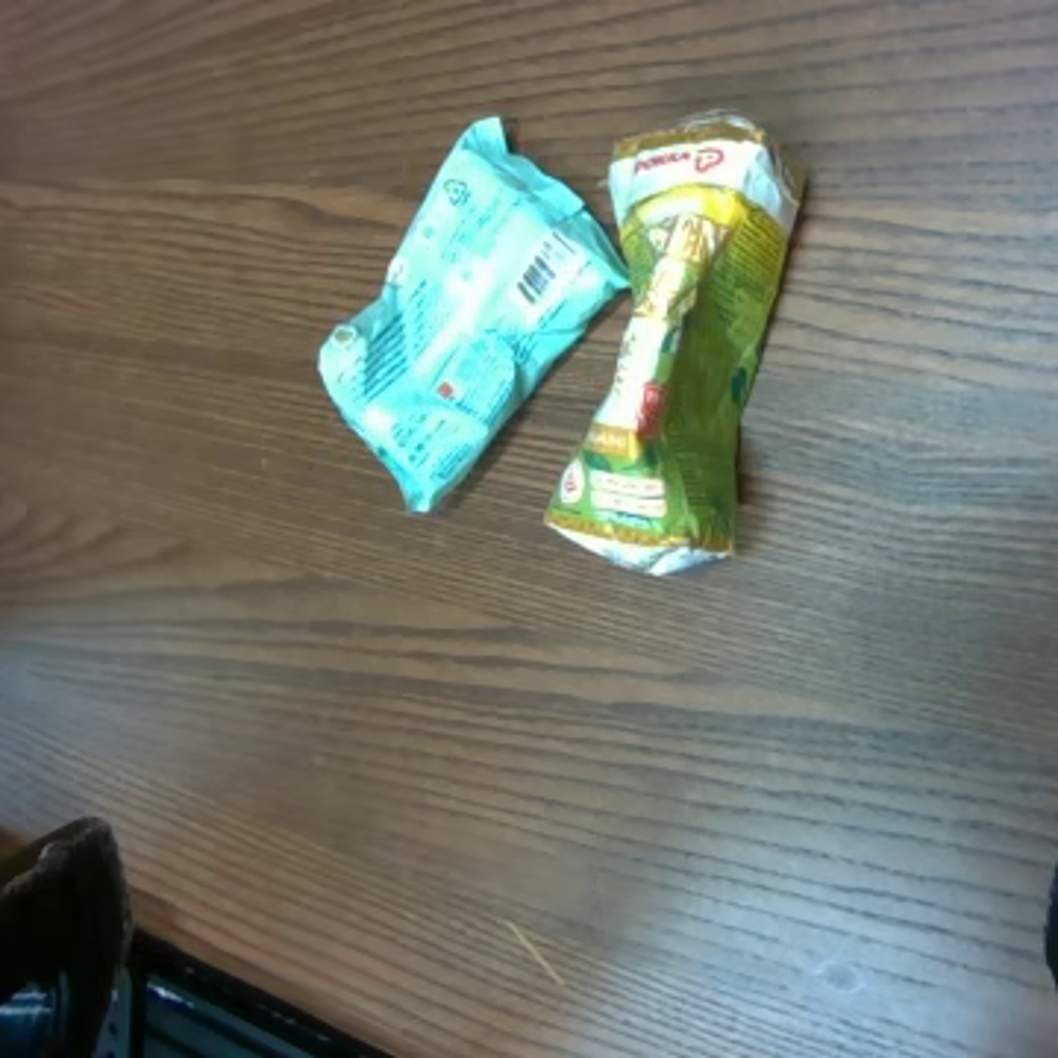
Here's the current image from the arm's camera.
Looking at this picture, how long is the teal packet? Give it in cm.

11.4cm.

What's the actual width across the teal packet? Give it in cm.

7.1cm.

